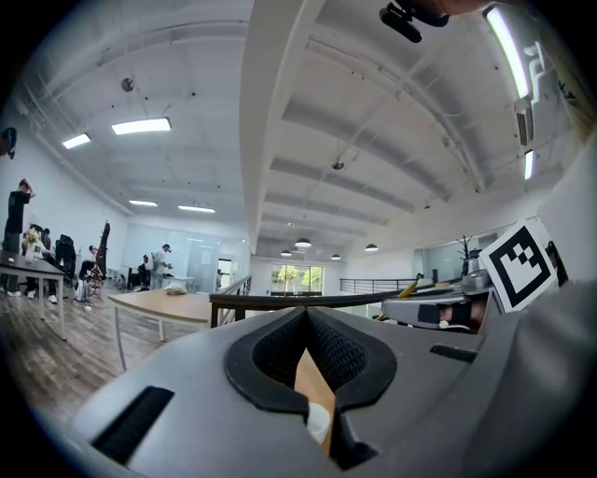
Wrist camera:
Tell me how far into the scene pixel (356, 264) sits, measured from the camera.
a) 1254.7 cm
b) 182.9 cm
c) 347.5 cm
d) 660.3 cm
d
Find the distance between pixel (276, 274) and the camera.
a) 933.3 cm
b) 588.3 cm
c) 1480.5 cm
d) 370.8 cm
b
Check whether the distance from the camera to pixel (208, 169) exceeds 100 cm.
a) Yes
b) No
a
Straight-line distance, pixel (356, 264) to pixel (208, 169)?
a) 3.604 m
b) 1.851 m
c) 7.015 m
c
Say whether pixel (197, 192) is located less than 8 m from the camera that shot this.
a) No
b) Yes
b
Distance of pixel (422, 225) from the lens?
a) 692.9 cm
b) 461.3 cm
b
